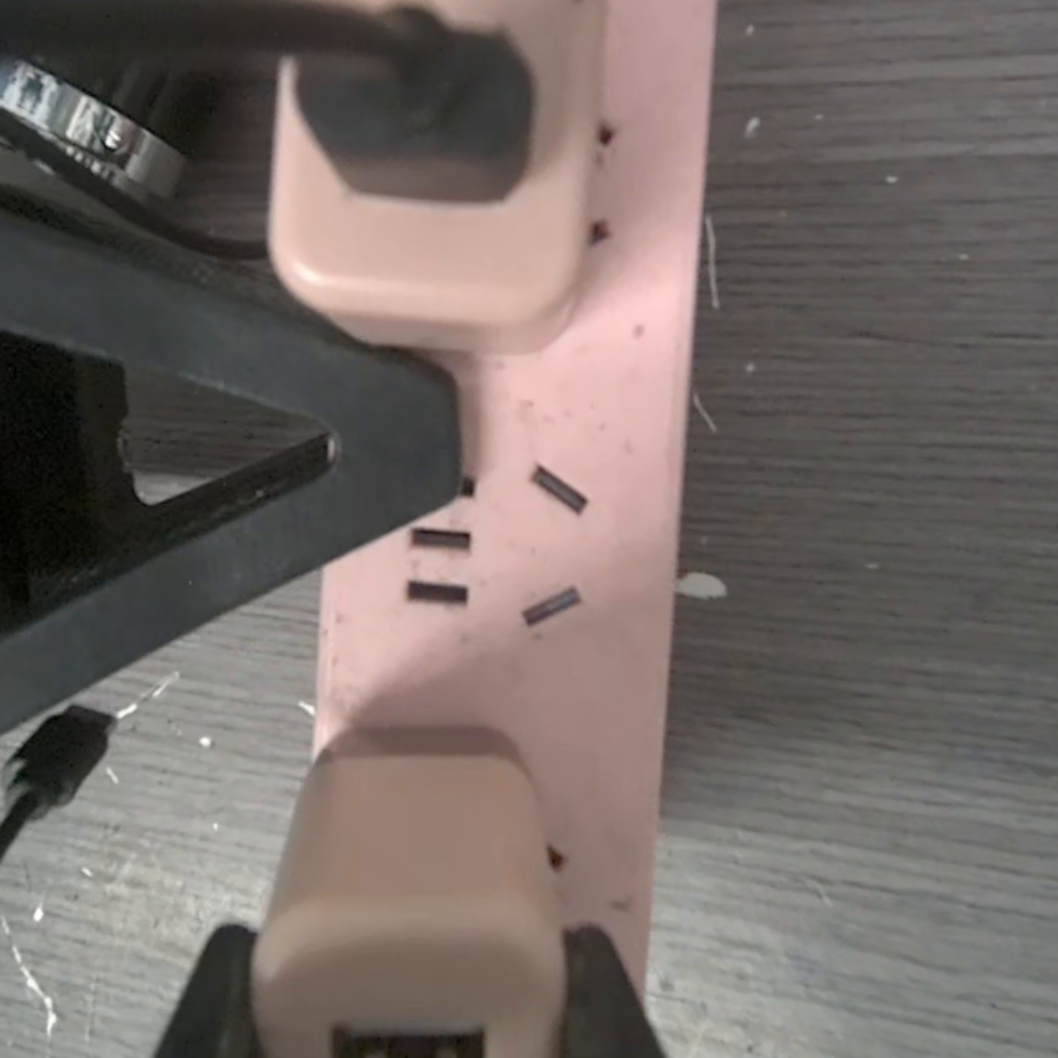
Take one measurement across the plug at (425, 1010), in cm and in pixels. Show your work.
Real size ≈ 2.5 cm
Edges: (254, 1010), (560, 1010)
Apparent size = 560 − 254 = 306 px
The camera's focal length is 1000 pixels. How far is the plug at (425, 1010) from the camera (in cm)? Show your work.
Distance = focal length × real size ÷ apparent size = 1000 × 2.5 ÷ 306 = 8.2 cm
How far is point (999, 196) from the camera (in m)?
0.174
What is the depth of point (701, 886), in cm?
17.9
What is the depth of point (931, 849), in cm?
16.9
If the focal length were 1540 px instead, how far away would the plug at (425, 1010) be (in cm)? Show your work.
Distance = focal length × real size ÷ apparent size = 1540 × 2.5 ÷ 306 = 12.6 cm
